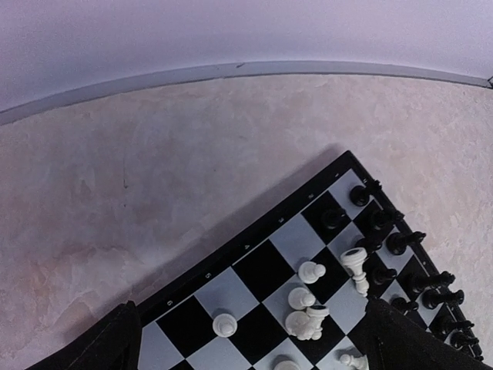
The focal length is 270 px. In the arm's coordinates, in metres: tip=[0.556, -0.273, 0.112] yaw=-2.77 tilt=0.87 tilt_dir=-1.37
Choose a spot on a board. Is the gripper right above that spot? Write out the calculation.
Board: at (245, 280)
Spot straight below the gripper: (227, 309)
Error right in the image ≈ 0.013 m
Error up in the image ≈ 0.020 m
Image right, in the arm's axes = (cos(yaw), sin(yaw)) = (cos(-2.77), sin(-2.77)) = (-0.932, -0.363)
Image up, in the arm's axes = (-sin(yaw), cos(yaw)) = (0.363, -0.932)
Move = error right × image right + error up × image up = 0.013 × (-0.932, -0.363) + 0.020 × (0.363, -0.932) = (-0.005, -0.023) m
Target = tip + move = (0.556, -0.273) + (-0.005, -0.023) = (0.551, -0.296) m
Length of the move = √((-0.005)² + (-0.023)²) = 0.024 m
Lined up (within 0.02 m)? 0.024 ≥ 0.02, so no
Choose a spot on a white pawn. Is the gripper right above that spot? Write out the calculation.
White pawn: at (310, 271)
Spot straight below the gripper: (227, 309)
Error right in the image ≈ 0.055 m
Error up in the image ≈ 0.024 m
Image right, in the arm's axes = (cos(yaw), sin(yaw)) = (cos(-2.77), sin(-2.77)) = (-0.932, -0.363)
Image up, in the arm's axes = (-sin(yaw), cos(yaw)) = (0.363, -0.932)
Move = error right × image right + error up × image up = 0.055 × (-0.932, -0.363) + 0.024 × (0.363, -0.932) = (-0.043, -0.042) m
Target = tip + move = (0.556, -0.273) + (-0.043, -0.042) = (0.513, -0.315) m
Length of the move = √((-0.043)² + (-0.042)²) = 0.060 m
Lined up (within 0.02 m)? 0.060 ≥ 0.02, so no
